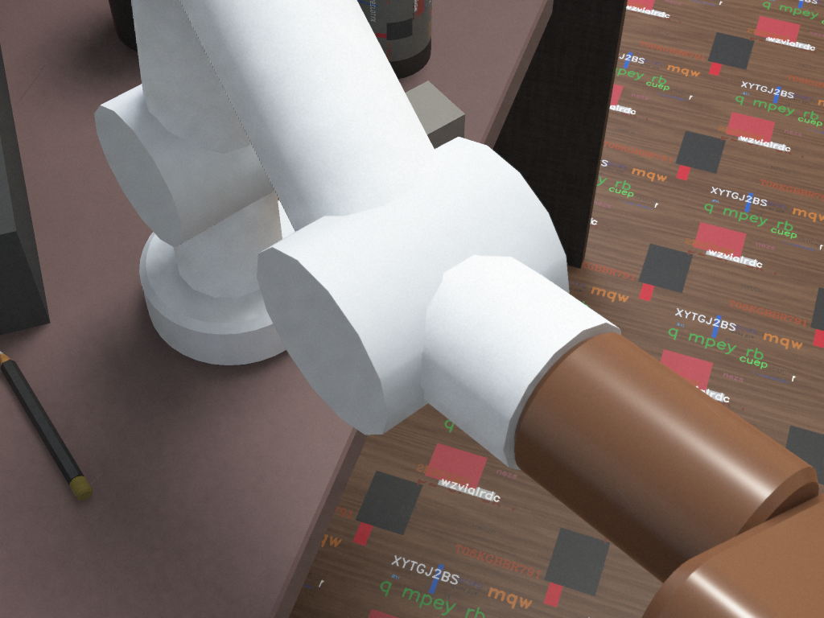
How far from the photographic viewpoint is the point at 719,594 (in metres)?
0.30

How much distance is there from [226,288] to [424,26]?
0.23 meters

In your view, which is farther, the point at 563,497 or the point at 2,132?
the point at 2,132

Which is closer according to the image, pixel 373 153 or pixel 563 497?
pixel 563 497

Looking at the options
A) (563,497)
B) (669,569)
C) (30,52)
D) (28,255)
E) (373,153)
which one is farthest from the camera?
(30,52)

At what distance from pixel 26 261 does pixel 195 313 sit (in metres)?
0.09

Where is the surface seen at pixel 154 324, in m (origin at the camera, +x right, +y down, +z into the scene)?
(-0.134, 0.008, 0.681)

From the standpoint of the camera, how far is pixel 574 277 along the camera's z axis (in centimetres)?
150.8

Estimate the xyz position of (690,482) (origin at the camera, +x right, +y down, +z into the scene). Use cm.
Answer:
(7.6, 4.8, 35.8)

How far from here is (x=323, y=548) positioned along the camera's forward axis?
4.260ft

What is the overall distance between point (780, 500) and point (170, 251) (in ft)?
1.32

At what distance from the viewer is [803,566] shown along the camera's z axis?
32.5cm

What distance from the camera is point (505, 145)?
4.595 feet

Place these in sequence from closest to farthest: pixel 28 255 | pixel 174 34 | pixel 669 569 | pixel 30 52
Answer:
pixel 669 569 < pixel 174 34 < pixel 28 255 < pixel 30 52

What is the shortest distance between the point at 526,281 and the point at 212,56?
135 millimetres

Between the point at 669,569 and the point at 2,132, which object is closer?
the point at 669,569

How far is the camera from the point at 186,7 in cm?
44.9

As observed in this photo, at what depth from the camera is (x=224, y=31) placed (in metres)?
0.44

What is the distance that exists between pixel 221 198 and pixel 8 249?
0.13 metres

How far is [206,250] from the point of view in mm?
629

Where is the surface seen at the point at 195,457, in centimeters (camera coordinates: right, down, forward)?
(-10.7, 7.3, 64.3)

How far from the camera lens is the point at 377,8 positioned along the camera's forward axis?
762 millimetres

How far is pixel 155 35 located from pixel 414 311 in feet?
0.61
